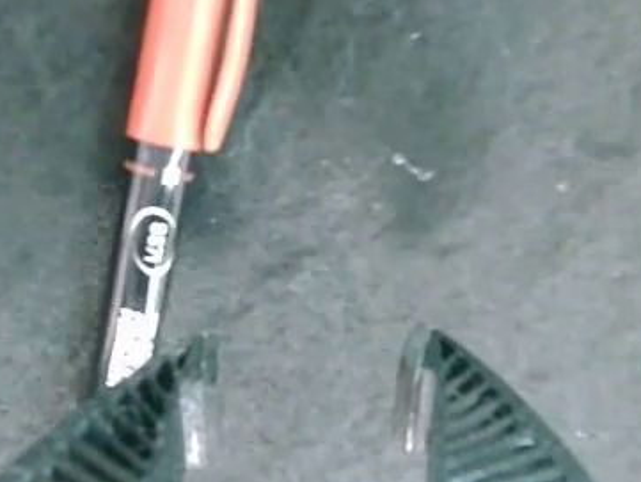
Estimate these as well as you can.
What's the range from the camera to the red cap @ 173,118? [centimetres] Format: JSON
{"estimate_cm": 12.8}
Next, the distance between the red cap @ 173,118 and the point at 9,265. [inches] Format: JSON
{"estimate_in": 1.5}
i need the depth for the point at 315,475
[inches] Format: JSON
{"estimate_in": 6.4}
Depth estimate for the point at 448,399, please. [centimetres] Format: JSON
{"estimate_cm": 11.4}
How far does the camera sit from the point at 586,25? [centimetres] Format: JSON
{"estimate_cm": 15.3}
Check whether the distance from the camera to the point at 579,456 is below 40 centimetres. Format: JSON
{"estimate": true}
